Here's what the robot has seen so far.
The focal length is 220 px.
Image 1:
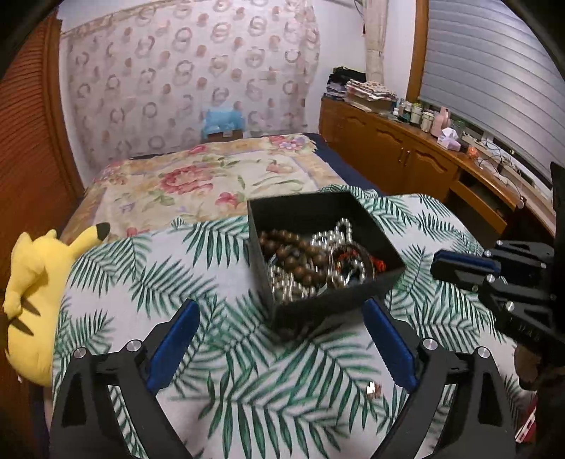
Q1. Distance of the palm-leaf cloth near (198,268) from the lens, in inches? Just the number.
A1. 9.2

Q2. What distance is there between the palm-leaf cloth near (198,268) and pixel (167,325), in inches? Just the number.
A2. 6.2

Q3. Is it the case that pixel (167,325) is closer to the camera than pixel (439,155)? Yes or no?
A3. yes

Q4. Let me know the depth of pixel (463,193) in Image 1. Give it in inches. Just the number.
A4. 34.4

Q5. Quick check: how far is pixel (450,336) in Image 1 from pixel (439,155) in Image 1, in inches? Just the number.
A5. 48.4

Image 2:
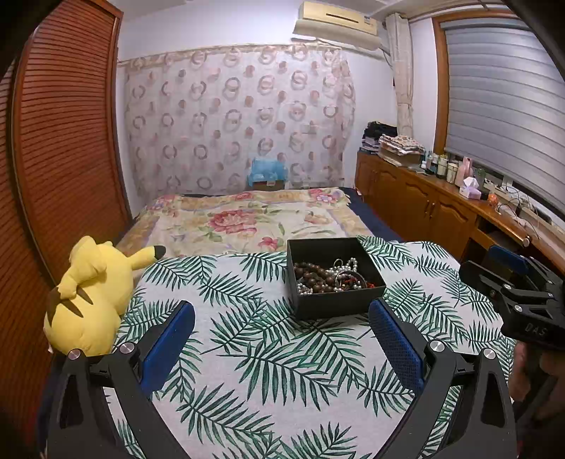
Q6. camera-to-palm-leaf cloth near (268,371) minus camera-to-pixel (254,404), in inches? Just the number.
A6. 1.5

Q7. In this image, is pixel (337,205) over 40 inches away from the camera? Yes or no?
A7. yes

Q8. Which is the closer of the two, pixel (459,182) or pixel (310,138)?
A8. pixel (459,182)

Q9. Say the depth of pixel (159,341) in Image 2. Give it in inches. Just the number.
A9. 2.8

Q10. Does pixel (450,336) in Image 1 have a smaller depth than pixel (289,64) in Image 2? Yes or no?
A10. yes

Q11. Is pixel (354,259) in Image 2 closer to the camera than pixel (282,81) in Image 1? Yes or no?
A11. yes

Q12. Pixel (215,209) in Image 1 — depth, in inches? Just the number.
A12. 29.7

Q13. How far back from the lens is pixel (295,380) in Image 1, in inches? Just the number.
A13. 6.2

